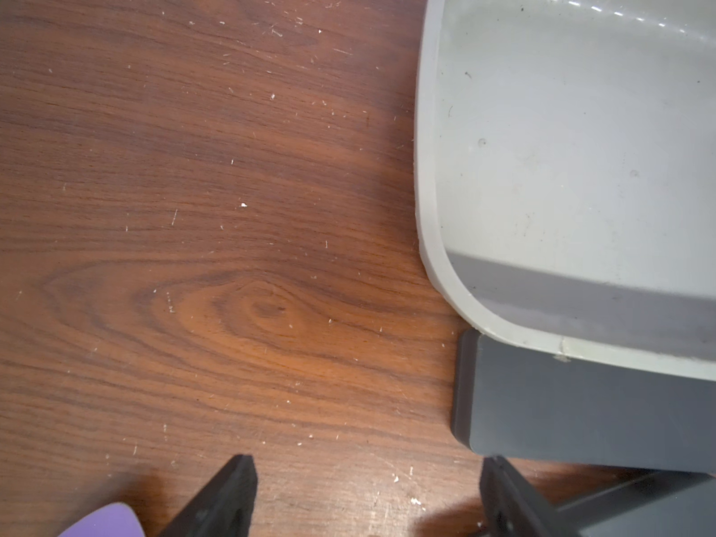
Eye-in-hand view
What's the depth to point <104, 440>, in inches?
6.9 inches.
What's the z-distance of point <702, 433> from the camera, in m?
0.186 meters.
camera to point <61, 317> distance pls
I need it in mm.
181 millimeters.
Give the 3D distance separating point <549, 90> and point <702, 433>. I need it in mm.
242 millimeters.
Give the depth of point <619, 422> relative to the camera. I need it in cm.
18.2 centimeters.
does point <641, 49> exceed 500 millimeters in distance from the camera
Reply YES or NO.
NO.
